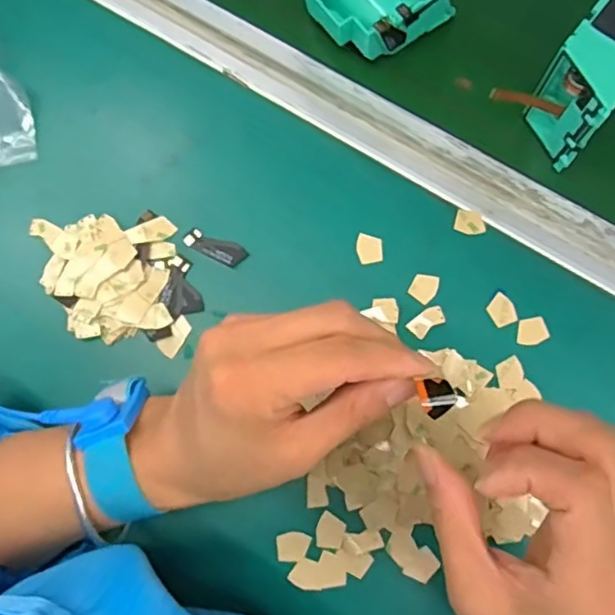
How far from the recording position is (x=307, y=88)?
37.5cm

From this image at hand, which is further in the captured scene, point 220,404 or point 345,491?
point 345,491

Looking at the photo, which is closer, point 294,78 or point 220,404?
point 220,404

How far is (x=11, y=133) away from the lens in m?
0.373

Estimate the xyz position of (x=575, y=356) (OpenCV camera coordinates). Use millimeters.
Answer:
(149, 27, 340)

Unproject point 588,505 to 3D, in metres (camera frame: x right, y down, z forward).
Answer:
(0.091, 0.064, 0.200)

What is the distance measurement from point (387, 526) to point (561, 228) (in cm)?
19.2

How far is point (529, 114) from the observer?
0.365 metres

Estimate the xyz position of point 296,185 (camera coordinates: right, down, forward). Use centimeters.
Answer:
(-0.6, -7.2, 36.2)

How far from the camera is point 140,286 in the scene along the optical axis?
35.1cm

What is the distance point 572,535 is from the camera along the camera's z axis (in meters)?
0.201

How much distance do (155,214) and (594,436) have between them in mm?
261

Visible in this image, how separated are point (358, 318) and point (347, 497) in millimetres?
126

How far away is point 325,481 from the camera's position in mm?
330

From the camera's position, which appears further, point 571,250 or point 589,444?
point 571,250

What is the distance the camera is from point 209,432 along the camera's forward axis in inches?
9.47

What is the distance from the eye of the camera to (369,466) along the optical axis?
0.324 m

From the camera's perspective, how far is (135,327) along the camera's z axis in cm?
35.1

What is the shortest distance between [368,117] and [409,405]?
17.3 cm

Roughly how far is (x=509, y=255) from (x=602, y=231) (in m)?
0.057

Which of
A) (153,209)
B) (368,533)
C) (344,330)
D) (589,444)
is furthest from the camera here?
(153,209)

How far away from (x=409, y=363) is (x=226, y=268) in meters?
0.148

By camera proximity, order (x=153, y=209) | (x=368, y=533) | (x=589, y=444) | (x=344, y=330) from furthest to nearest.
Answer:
(x=153, y=209) > (x=368, y=533) > (x=344, y=330) > (x=589, y=444)
